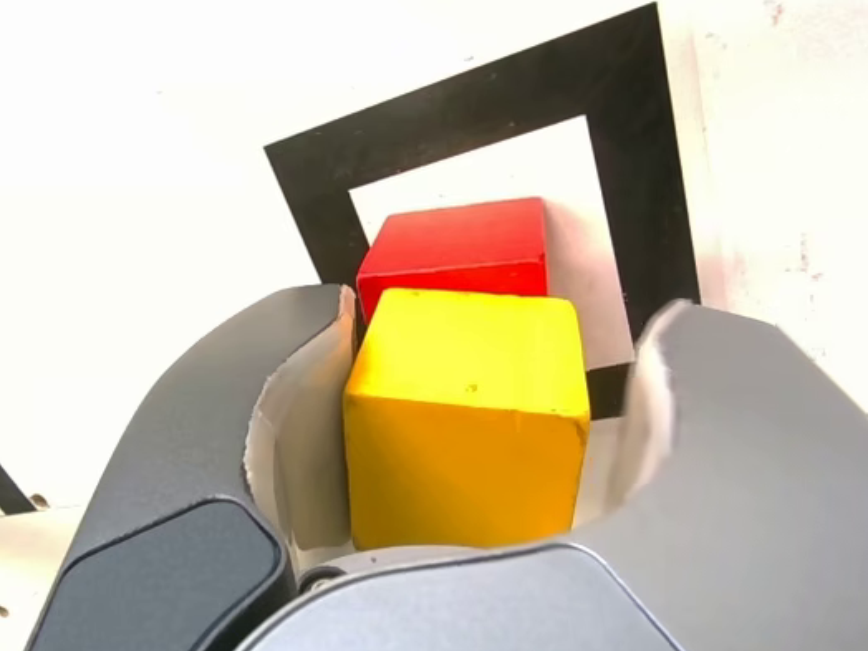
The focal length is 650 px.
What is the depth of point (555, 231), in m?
0.167
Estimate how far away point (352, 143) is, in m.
0.167
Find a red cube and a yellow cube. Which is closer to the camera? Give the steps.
Red cube: at (486, 247), depth ≈ 14.1 cm
Yellow cube: at (467, 408), depth ≈ 10.3 cm
Depths: 10.3 < 14.1
Answer: yellow cube
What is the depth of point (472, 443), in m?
0.106
